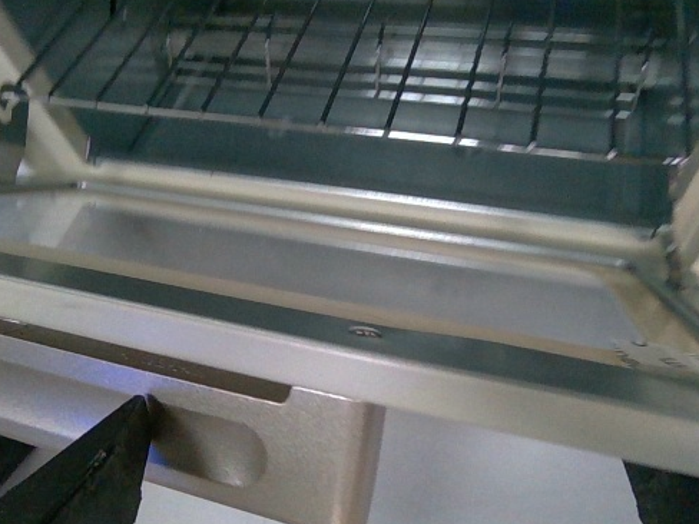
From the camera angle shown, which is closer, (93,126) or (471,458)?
(471,458)

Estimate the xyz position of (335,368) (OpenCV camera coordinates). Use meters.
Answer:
(-0.002, 0.015, 0.082)

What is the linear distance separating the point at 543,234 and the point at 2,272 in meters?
0.18

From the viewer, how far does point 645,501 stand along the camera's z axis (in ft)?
0.30

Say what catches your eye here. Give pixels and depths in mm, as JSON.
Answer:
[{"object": "bar handle", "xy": [257, 437], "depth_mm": 93}]

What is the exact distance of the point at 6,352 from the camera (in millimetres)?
102

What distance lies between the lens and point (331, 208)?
24.7 centimetres

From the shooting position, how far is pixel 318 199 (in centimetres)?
24.6

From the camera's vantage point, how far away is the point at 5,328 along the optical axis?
4.07 inches

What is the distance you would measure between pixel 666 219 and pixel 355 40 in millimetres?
173

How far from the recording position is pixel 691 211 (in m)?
0.18

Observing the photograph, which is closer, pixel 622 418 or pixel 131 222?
pixel 622 418

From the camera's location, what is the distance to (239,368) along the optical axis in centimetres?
8.6

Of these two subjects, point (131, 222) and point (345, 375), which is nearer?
point (345, 375)

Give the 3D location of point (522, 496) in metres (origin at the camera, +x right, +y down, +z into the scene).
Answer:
(0.064, 0.087, 0.210)

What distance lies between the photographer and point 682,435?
0.235 feet

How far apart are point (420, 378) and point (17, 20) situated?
0.25 meters
